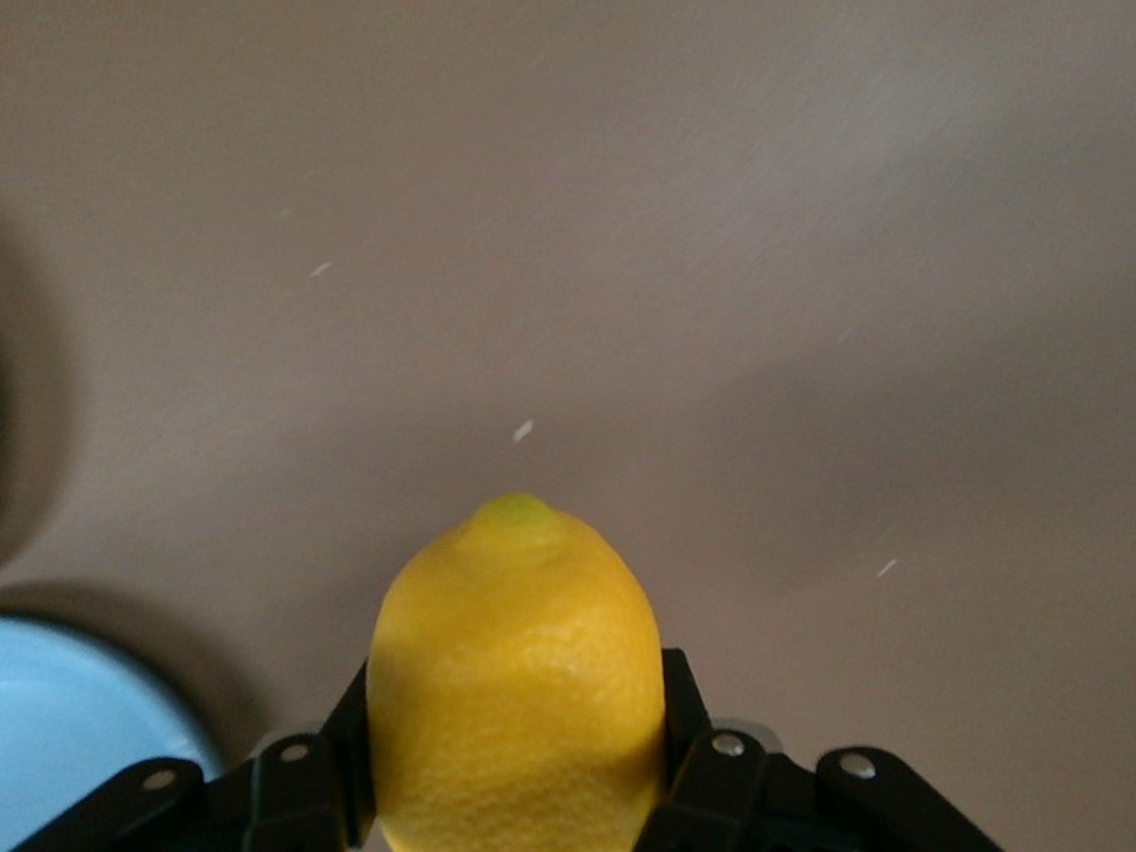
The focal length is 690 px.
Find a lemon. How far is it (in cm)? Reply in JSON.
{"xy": [515, 664], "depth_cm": 11.6}
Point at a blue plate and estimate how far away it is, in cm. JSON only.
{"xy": [54, 673], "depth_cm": 27.0}
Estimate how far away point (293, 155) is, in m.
0.26
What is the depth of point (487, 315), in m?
0.27
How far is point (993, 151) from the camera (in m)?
0.26
